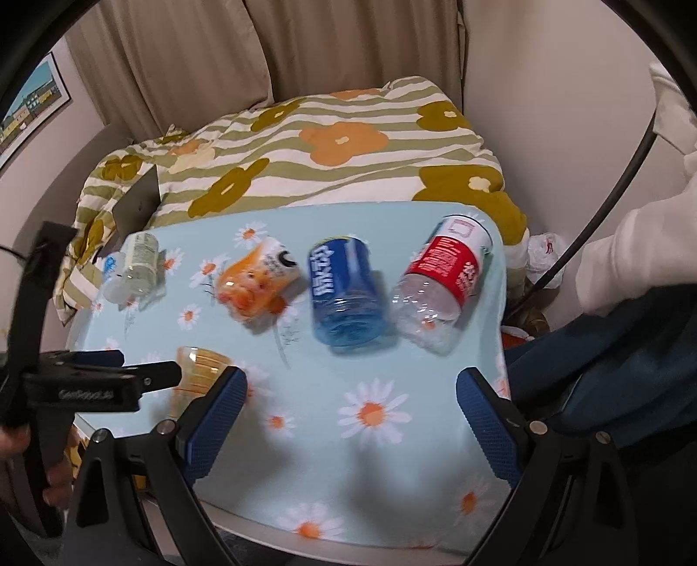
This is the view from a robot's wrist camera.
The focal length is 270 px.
distance from camera to the point at [536, 126]?
[1] 521 millimeters
[2] 293 millimeters
1

Which is nearer to us in this shot, the point at [150, 239] or the point at [497, 164]?
[1] the point at [150, 239]
[2] the point at [497, 164]
1

Figure out the depth difference between the point at [174, 151] and the closer point at [556, 419]
[1] 814 millimeters
[2] 1480 millimeters
1

